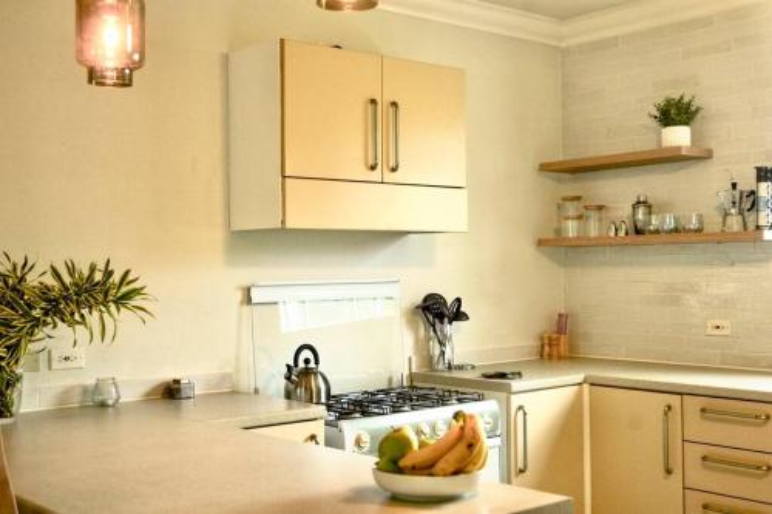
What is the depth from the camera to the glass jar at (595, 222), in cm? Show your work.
Opposite edges: (594, 204), (593, 237)
Physical span across the view ≈ 17.1 cm
Span in pixels = √((594 − 593)² + (237 − 204)²) = 33 px
Focal length ≈ 990 px
Depth = focal length × physical span ÷ span in pixels = 990 × 17.1 ÷ 33 = 513.0 cm
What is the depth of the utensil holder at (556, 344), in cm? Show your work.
Opposite edges: (541, 346), (568, 346)
Physical span across the view ≈ 14.6 cm
Span in pixels = 568 − 541 = 27 px
Depth = focal length × physical span ÷ span in pixels = 990 × 14.6 ÷ 27 = 535.3 cm
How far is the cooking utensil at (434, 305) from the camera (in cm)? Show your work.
Opposite edges: (417, 306), (448, 306)
Physical span across the view ≈ 14.9 cm
Span in pixels = 448 − 417 = 31 px
Depth = focal length × physical span ÷ span in pixels = 990 × 14.9 ÷ 31 = 475.8 cm
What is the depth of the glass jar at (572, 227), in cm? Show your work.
Opposite edges: (571, 215), (571, 238)
Physical span across the view ≈ 11.7 cm
Span in pixels = 238 − 215 = 23 px
Depth = focal length × physical span ÷ span in pixels = 990 × 11.7 ÷ 23 = 503.6 cm
